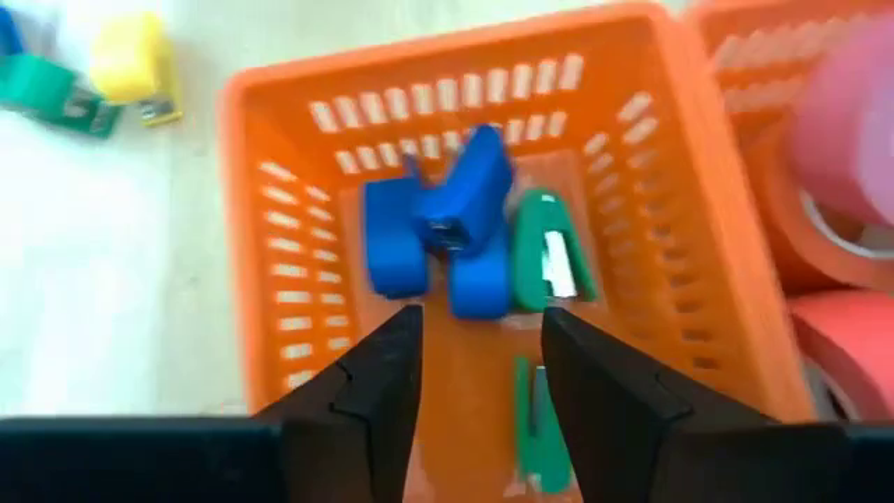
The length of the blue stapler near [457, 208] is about 36 mm.
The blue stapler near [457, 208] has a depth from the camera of 122 mm.
